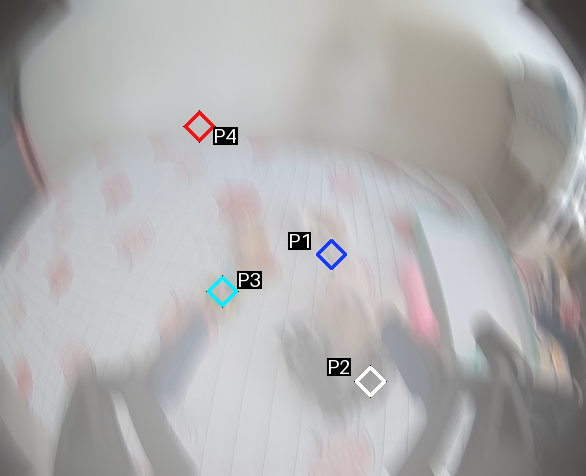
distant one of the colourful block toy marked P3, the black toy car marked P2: colourful block toy
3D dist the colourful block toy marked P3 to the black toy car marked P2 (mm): 162
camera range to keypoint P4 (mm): 530
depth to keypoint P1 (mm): 304
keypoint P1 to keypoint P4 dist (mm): 532
